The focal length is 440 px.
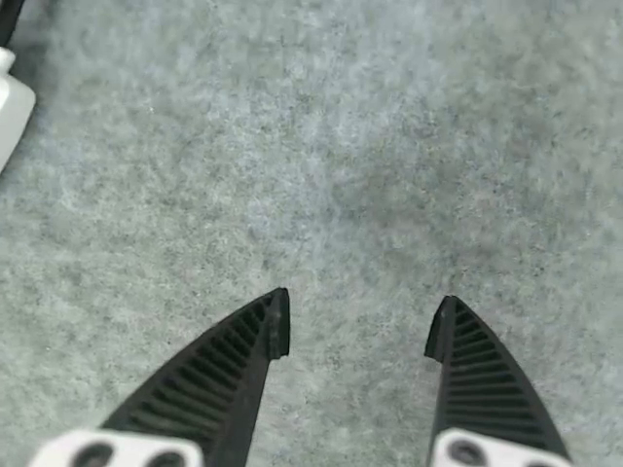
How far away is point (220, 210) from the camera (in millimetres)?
161

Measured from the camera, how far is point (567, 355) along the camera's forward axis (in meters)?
0.179

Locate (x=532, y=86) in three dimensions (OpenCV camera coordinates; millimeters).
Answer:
(79, -55, 163)

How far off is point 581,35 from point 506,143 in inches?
1.88

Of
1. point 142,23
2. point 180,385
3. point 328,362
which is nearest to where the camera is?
point 180,385

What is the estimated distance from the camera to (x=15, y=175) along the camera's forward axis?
155 mm

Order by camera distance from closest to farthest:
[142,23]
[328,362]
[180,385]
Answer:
[180,385] < [142,23] < [328,362]

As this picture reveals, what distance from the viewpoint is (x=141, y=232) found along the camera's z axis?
160 mm

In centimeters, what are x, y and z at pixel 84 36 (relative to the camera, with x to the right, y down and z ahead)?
(-8.1, -6.8, 15.1)

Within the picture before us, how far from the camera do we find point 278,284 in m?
0.166

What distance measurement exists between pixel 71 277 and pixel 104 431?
10.4 cm

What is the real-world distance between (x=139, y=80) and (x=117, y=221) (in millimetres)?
51

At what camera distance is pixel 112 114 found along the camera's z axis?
0.508 feet

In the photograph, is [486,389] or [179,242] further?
[179,242]

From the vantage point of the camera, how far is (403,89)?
160 millimetres

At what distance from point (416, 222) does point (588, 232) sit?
0.069 meters

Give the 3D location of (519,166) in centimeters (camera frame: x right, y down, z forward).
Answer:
(7.5, -2.5, 16.7)

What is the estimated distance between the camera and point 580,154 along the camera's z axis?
0.168 metres

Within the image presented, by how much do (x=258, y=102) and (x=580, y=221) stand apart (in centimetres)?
13.1

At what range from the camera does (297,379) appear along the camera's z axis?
17.2 centimetres

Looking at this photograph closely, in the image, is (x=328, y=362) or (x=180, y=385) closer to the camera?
(x=180, y=385)

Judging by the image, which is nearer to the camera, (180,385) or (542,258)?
(180,385)

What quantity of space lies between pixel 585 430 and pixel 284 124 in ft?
0.577
